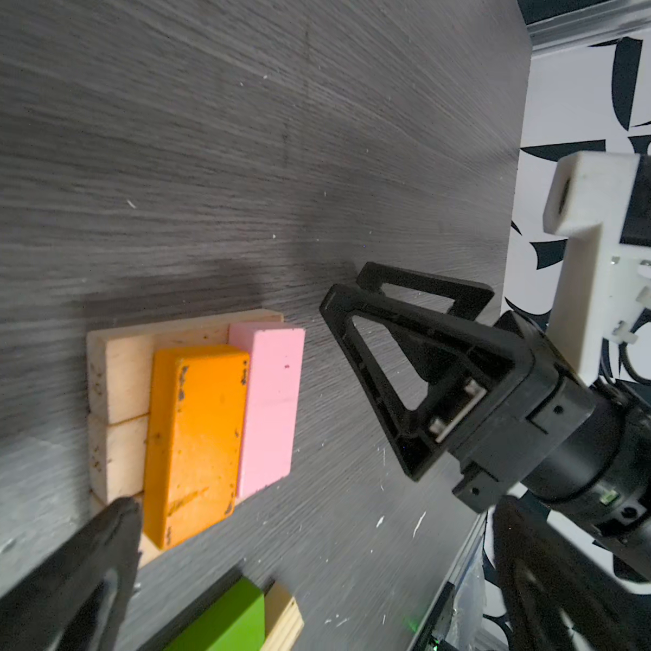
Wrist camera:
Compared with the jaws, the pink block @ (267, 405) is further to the left in the image.
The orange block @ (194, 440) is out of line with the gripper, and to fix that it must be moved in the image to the right.
